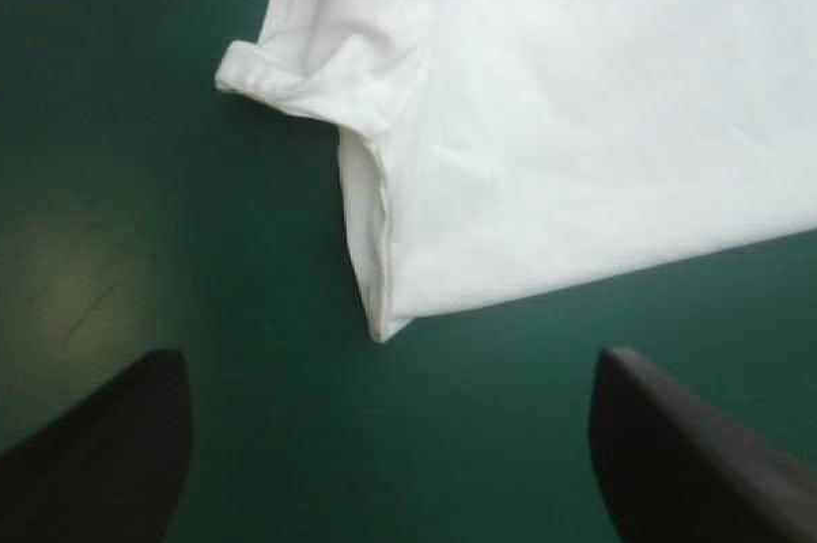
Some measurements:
The gripper must shift which way to line up with the white T-shirt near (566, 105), left or right?
Answer:
Right.
how far sideways is the sleeve from the tool tip
In centimetres, please.
Answer:
Left 2.0 cm.
From the wrist camera's point of view, how high or low is the white T-shirt relative to the gripper's aim, in centimetres?
Answer:
Up 2.2 cm.
